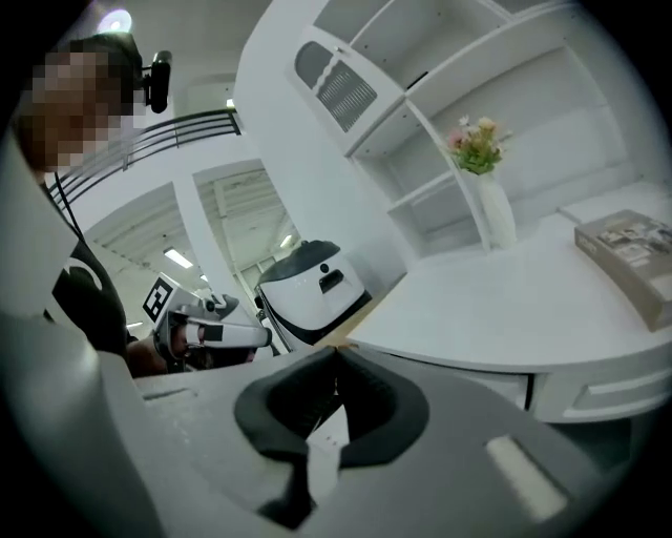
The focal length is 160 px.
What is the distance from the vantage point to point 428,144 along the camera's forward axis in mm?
502

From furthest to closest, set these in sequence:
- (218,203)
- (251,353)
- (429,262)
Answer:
(218,203)
(429,262)
(251,353)

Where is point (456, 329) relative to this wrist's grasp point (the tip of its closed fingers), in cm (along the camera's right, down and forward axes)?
(21.3, 5.2, 12.0)

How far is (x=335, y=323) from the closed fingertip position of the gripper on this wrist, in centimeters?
74.5

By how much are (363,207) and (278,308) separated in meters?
0.78

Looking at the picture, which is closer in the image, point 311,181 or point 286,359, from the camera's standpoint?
point 286,359

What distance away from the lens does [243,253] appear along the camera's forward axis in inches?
139.22

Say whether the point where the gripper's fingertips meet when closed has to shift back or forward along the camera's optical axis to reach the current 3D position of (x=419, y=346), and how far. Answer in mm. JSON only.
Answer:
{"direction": "forward", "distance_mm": 138}

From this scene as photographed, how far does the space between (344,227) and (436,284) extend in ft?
2.77

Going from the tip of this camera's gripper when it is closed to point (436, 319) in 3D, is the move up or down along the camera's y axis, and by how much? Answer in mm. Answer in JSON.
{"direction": "down", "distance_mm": 50}

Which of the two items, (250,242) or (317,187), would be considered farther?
(250,242)

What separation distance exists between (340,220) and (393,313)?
899 mm

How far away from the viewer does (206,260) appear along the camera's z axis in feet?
3.81

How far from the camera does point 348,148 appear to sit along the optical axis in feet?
1.70

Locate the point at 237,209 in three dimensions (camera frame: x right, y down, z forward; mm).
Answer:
(-1875, -1116, 2619)

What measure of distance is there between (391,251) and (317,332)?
2.060 feet

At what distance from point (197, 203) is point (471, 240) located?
204.5 centimetres

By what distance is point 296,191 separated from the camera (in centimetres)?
139.6

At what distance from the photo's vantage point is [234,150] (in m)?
1.41

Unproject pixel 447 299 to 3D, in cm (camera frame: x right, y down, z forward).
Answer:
(24.9, 7.1, 31.1)

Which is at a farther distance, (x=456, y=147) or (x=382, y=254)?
(x=382, y=254)

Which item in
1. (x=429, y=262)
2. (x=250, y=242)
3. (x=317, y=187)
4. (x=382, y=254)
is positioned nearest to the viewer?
(x=429, y=262)

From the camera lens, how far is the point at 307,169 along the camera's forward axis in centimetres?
116.6

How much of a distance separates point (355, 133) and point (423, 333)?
0.65m

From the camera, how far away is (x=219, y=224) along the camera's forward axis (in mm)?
2594

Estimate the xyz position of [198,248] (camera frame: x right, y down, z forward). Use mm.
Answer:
(-1223, -178, 1141)

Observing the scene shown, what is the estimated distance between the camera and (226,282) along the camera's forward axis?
1.22 metres
